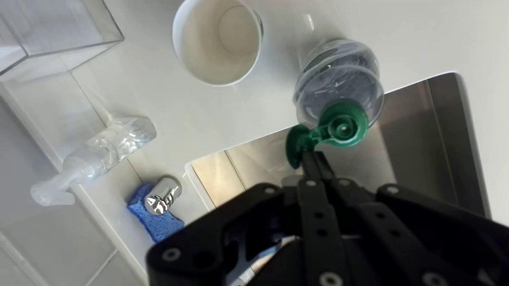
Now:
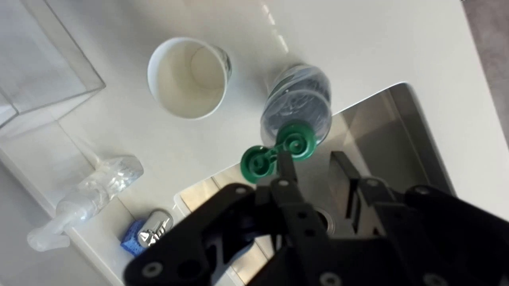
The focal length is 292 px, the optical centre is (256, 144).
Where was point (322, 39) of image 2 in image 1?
[370, 12]
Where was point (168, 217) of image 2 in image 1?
[176, 185]
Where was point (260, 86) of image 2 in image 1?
[291, 58]
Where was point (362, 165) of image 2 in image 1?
[385, 157]
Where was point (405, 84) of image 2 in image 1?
[454, 74]
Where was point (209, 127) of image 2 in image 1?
[230, 97]
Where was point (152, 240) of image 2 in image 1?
[159, 206]
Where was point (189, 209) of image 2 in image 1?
[198, 180]
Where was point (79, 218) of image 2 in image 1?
[87, 176]
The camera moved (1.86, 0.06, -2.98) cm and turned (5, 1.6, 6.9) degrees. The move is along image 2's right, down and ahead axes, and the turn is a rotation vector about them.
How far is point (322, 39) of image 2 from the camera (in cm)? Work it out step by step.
Match in image 1: (370, 12)
Lens distortion: small
Without the rotation = (370, 12) rotated by (-5, -1.6, -6.9) degrees = (342, 31)
Disparity in x = 342 - 322 = 20 px
Pixels from centre = 342 - 256 = 86 px
Depth = (focal length * move right - pixels from centre * move ahead) / disparity = (292 * 1.86 - 86 * (-2.98)) / 20 = (543.12 - (-256.28)) / 20 = 799.4 / 20 = 40.0 cm
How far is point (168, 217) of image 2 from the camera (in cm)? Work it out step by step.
Match in image 1: (176, 185)
Lens distortion: small
Without the rotation = (176, 185) rotated by (-5, -1.6, -6.9) degrees = (173, 222)
Disparity in x = 173 - 168 = 5 px, too small to triangulate
Depth ≈ 51.6 cm
